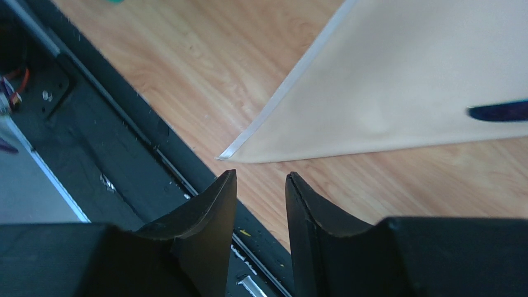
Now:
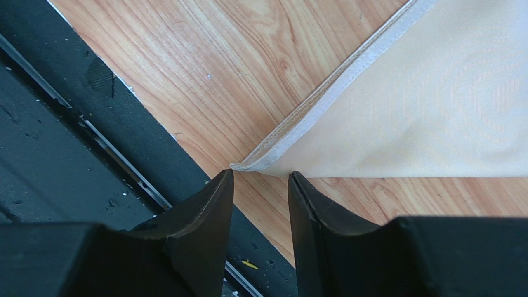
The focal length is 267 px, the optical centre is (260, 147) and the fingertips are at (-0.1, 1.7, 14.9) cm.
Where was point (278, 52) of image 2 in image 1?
[237, 98]
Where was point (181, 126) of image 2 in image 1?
[195, 143]
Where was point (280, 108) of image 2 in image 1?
[242, 126]
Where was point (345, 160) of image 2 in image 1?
[284, 151]
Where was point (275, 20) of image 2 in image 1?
[234, 83]
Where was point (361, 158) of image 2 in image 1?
[294, 148]
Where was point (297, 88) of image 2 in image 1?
[250, 114]
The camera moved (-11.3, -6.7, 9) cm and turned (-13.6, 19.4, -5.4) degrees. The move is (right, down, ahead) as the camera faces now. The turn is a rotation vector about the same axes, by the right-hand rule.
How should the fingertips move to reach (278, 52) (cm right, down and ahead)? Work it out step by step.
In image 1: (237, 98)
Lens distortion: small
With the camera's turn undone = (237, 98) rotated by (13.6, -19.4, 5.4) degrees = (142, 12)
Disparity in x = 142 - 278 = -136 px
Pixels from centre = 142 - 260 = -118 px
Depth = (focal length * move right - pixels from centre * move ahead) / disparity = (267 * (-11.3) - (-118) * 9) / (-136) = (-3017.1 - (-1062)) / (-136) = -1955.1 / (-136) = 14.4 cm
Right of the camera = (x - centre x) * depth / focal length = (278 - 260) * 14.4 / 267 = 1.0 cm
Down from the camera = (y - centre y) * depth / focal length = (52 - 147) * 14.4 / 267 = -5.1 cm
Offset = (right, down, depth) - fingertips = (1.0, -5.1, 14.4) - (-0.1, 1.7, 14.9) = (1.1, -6.8, -0.5) cm
Between the fingers? no
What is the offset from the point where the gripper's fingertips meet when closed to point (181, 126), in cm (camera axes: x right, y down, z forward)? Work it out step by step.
In image 1: (195, 143)
Lens distortion: small
With the camera's turn undone = (195, 143) rotated by (13.6, -19.4, 5.4) degrees = (85, 59)
Disparity in x = 85 - 181 = -96 px
Pixels from centre = 85 - 260 = -175 px
Depth = (focal length * move right - pixels from centre * move ahead) / disparity = (267 * (-11.3) - (-175) * 9) / (-96) = (-3017.1 - (-1575)) / (-96) = -1442.1 / (-96) = 15.0 cm
Right of the camera = (x - centre x) * depth / focal length = (181 - 260) * 15.0 / 267 = -4.4 cm
Down from the camera = (y - centre y) * depth / focal length = (126 - 147) * 15.0 / 267 = -1.2 cm
Offset = (right, down, depth) - fingertips = (-4.4, -1.2, 15.0) - (-0.1, 1.7, 14.9) = (-4.3, -2.9, 0.1) cm
Between the fingers? no
